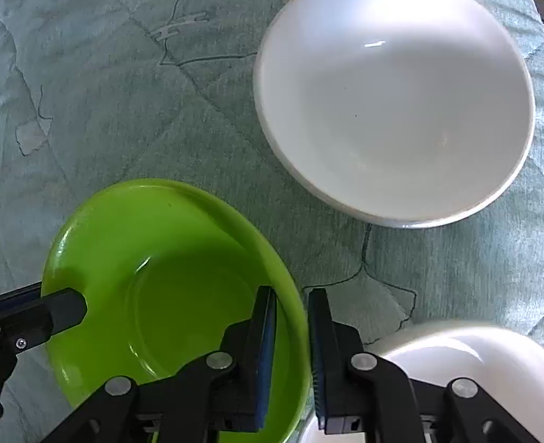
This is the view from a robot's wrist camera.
Of the point at (509,247) and the point at (358,349), is the latter farther from the camera?
A) No
B) Yes
A
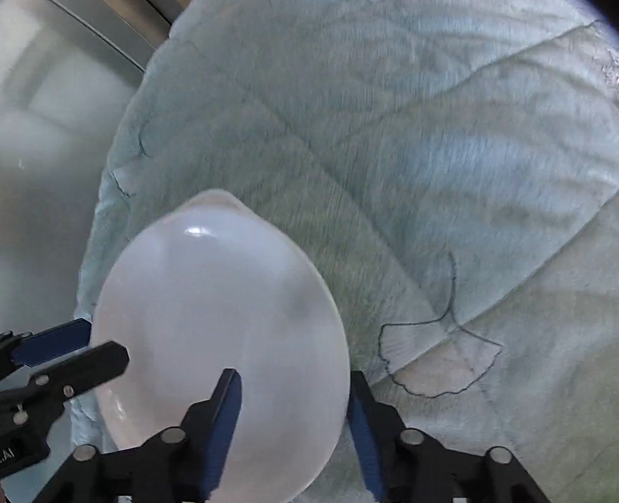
Of the point at (357,399) and the point at (247,301), is the latter farther from the camera?
A) No
B) Yes
B
